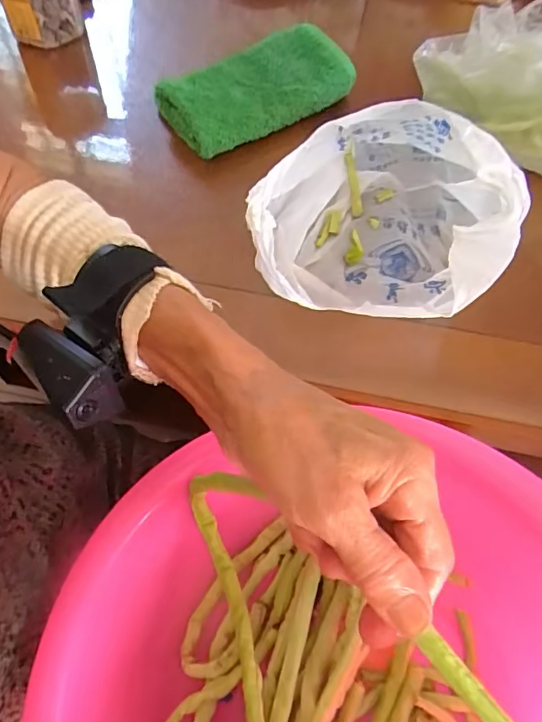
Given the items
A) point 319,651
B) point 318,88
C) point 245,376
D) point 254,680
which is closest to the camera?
point 245,376

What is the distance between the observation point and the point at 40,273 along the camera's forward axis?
268 millimetres

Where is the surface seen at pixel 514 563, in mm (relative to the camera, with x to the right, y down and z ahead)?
(130, 109, 280)

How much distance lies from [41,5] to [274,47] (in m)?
0.267

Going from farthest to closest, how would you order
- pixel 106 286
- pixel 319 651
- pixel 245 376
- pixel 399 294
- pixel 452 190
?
pixel 452 190, pixel 399 294, pixel 319 651, pixel 106 286, pixel 245 376

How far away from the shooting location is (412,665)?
306 millimetres

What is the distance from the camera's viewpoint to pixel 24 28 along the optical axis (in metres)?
0.548

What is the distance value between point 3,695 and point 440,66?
0.601 metres

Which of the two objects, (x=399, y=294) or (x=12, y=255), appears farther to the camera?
(x=399, y=294)

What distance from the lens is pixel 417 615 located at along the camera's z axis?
185 mm

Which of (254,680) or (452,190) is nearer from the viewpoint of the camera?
(254,680)

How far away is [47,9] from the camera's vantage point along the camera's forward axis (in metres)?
0.539

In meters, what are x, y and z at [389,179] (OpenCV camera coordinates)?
(0.108, -0.170, 0.472)

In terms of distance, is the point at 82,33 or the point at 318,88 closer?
the point at 318,88

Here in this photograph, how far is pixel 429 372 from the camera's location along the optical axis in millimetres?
404

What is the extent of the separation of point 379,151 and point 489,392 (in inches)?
9.81

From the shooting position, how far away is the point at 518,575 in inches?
10.98

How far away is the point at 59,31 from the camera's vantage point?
21.88 inches

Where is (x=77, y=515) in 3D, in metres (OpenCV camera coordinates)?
(-0.131, 0.104, 0.328)

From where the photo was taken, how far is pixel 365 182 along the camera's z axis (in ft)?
1.531

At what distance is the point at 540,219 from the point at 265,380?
457 mm

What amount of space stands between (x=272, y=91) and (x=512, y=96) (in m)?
0.226

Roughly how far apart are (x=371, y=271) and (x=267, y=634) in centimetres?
28.8
